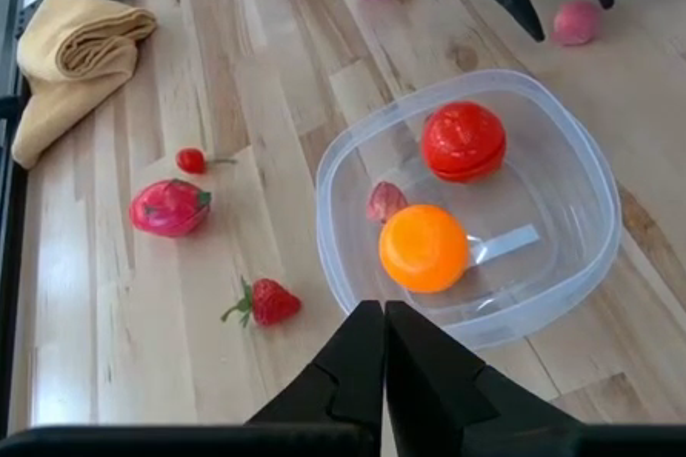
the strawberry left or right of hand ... Left
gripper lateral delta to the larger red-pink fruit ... Left by 15 centimetres
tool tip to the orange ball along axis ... 17 centimetres
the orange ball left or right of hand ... Right
